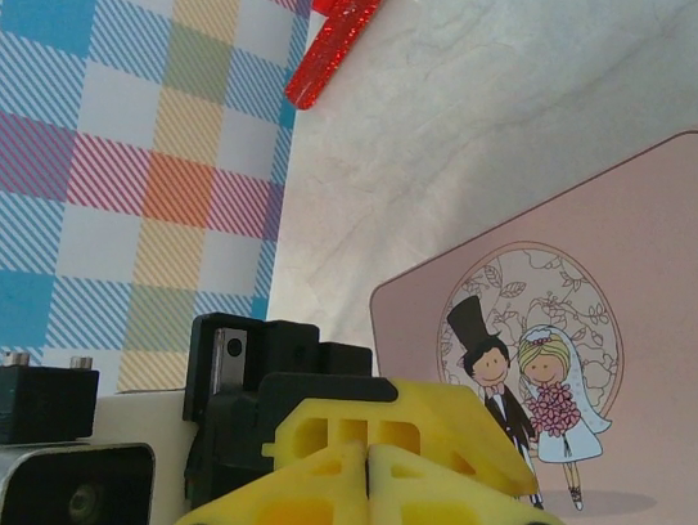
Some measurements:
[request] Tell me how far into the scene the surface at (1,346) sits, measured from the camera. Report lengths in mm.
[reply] 574 millimetres
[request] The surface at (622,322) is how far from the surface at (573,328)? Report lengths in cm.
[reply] 2.5 centimetres
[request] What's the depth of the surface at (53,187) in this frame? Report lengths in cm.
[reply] 59.9 centimetres
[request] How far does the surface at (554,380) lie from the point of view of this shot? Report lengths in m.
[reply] 0.258 metres
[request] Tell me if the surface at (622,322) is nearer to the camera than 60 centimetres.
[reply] yes
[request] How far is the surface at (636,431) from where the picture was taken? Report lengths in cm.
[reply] 22.3 centimetres
